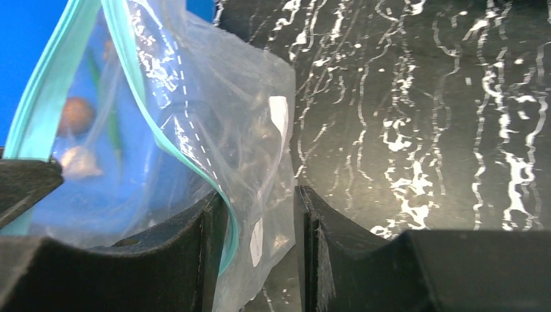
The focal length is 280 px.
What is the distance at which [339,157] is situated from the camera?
354 mm

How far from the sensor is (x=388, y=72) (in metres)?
0.363

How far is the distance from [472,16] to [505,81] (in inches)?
3.75

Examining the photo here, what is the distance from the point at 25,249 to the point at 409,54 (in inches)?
16.25

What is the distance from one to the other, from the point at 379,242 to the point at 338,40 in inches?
14.47

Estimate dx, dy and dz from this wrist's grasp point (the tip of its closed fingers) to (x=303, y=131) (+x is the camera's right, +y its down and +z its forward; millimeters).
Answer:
(45, -53, 222)

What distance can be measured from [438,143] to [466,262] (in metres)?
0.346

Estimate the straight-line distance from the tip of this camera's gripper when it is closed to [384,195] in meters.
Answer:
0.230

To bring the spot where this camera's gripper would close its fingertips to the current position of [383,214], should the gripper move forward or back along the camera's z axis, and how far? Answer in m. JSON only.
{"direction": "forward", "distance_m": 0.179}

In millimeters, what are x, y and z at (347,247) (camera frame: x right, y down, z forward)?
(17, 21, 67)

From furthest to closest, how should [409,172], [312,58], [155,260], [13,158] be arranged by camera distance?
[312,58] > [409,172] > [13,158] > [155,260]

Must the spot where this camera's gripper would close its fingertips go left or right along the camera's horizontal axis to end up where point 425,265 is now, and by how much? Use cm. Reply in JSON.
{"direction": "right", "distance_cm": 2.8}

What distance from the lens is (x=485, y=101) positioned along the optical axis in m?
0.330

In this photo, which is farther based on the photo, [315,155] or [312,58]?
[312,58]

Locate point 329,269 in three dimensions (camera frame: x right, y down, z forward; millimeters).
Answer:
(15, 31, 80)

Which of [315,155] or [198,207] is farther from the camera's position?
[315,155]

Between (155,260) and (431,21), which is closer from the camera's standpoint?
(155,260)

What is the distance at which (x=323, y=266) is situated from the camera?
9.0cm

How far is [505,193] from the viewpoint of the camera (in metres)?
0.305

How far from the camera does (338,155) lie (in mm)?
355

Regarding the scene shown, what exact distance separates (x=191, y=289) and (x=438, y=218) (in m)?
0.309

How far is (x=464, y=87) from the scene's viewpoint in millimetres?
338

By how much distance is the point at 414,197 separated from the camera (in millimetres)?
325

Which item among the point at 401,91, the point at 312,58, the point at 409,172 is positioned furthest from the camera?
the point at 312,58

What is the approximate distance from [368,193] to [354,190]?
0.017 m

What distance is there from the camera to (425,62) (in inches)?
13.99

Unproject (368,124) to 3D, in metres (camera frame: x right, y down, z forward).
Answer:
(0.117, -0.043, 0.355)
